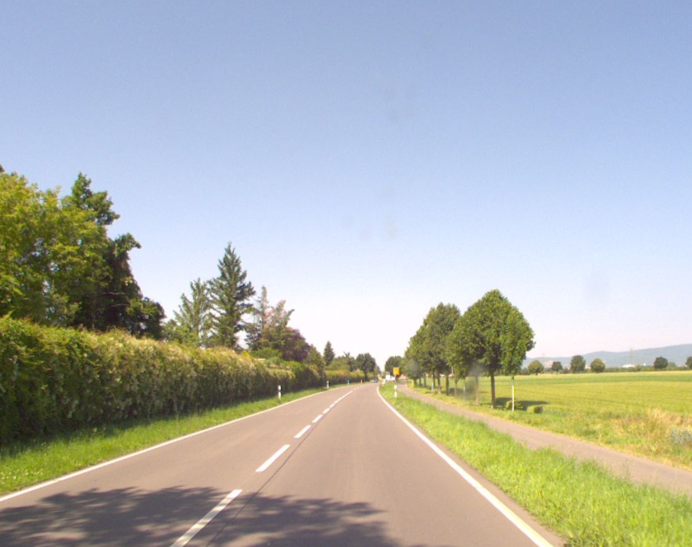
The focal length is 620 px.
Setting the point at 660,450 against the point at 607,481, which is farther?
the point at 660,450

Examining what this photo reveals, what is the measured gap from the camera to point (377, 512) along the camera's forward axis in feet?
21.9

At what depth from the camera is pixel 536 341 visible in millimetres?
45897

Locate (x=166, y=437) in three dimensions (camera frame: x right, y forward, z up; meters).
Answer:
(-4.86, 16.42, -4.39)

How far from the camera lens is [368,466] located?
1044cm

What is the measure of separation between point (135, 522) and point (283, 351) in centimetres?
6530

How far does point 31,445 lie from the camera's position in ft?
43.5

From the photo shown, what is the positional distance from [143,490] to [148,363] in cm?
1386

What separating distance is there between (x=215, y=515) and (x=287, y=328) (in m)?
73.0

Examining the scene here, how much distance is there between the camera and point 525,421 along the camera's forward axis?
93.5 feet

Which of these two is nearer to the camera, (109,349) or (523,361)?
(109,349)

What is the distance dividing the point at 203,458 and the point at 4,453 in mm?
4381

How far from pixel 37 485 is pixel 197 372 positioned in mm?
18699

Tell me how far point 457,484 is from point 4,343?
10469mm

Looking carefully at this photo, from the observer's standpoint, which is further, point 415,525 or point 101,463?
point 101,463

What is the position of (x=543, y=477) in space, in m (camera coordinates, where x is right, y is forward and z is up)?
(2.47, 7.50, -2.51)

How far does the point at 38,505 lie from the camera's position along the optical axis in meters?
7.73

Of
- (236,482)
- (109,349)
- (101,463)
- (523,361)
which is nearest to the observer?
(236,482)

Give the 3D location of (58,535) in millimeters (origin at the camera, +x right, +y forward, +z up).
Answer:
(-3010, 6167, -2688)

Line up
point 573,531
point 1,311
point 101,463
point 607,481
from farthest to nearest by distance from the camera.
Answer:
point 1,311, point 101,463, point 607,481, point 573,531

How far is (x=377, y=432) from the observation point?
17.0m

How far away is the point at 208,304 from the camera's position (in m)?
73.8

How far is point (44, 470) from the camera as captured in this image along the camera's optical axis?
34.0 ft
